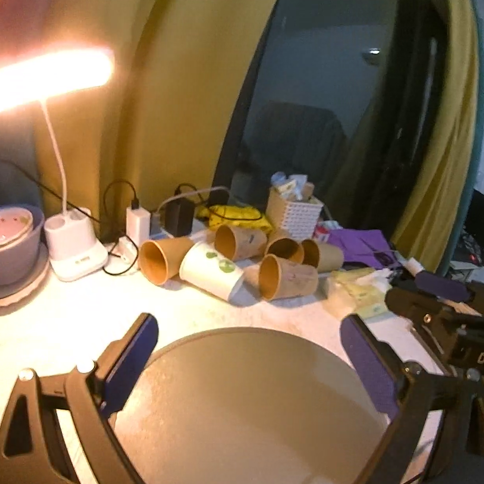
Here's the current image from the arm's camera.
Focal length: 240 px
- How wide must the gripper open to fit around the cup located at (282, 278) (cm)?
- About 5.8 centimeters.
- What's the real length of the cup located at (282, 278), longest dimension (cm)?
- Best guess, 10.0 centimeters.
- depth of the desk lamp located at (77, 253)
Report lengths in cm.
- 33.1 centimeters.
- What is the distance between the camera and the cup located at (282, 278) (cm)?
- Looks like 34.9 centimeters.
